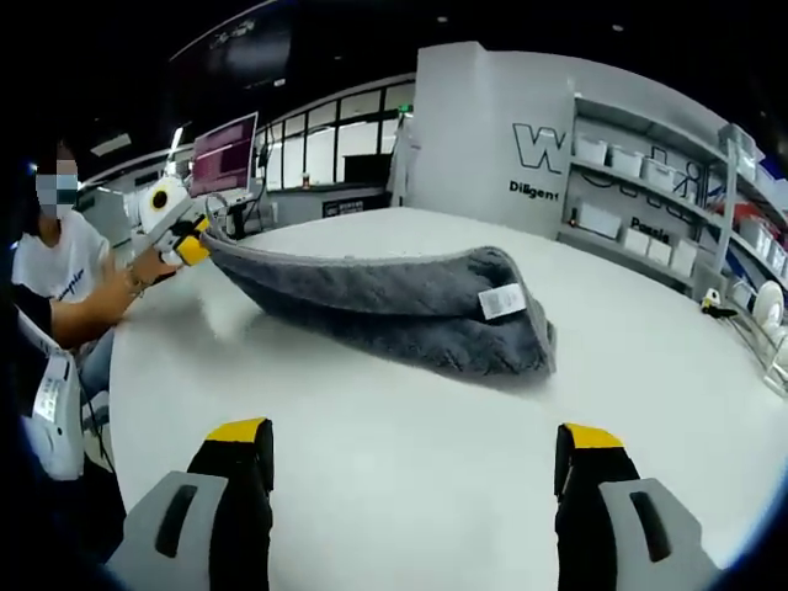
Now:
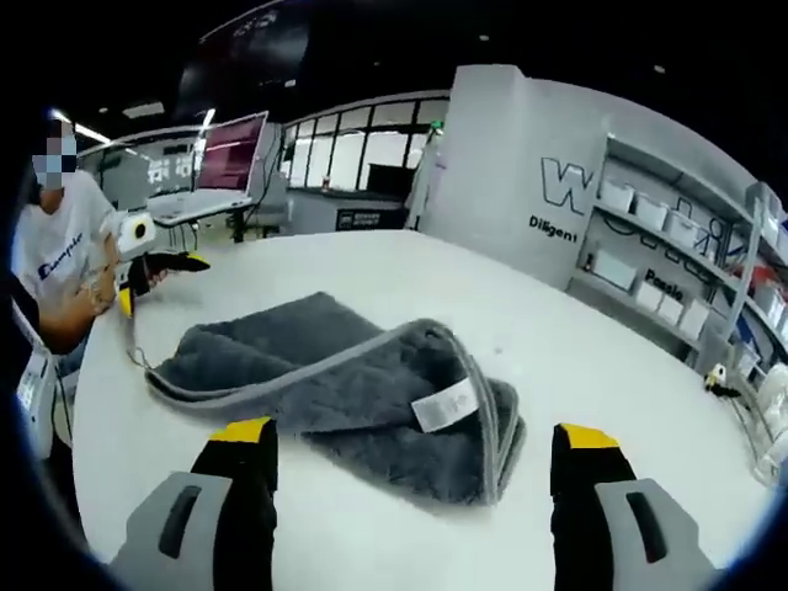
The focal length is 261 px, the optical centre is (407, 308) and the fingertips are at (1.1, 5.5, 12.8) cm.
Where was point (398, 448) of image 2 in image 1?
[466, 338]
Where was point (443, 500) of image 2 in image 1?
[514, 368]
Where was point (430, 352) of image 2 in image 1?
[490, 265]
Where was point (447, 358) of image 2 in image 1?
[503, 268]
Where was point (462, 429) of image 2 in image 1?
[517, 318]
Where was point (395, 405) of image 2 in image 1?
[467, 295]
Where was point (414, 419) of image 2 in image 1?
[479, 308]
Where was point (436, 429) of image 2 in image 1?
[497, 315]
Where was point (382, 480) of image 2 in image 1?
[451, 369]
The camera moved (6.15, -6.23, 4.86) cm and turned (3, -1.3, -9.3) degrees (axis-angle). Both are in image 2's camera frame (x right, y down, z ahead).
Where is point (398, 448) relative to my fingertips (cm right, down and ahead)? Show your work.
In image 1: (466, 338)
Lens distortion: too large to triangulate
Depth by eye ~ 18.8 cm
Right of the camera ~ -0.7 cm
Down from the camera ~ 11.3 cm
From the fingertips = (right, down, depth) - fingertips = (-0.7, 11.3, 18.8) - (1.1, 5.5, 12.8) = (-1.8, 5.8, 6.0) cm
Would the fingertips close on that exact spot? no
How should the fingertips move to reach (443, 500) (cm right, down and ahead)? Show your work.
In image 1: (514, 368)
Lens distortion: too large to triangulate
Depth by eye ~ 16.1 cm
Right of the camera ~ 2.9 cm
Down from the camera ~ 15.0 cm
From the fingertips = (right, down, depth) - fingertips = (2.9, 15.0, 16.1) - (1.1, 5.5, 12.8) = (1.8, 9.5, 3.3) cm
Would the fingertips close on that exact spot? no
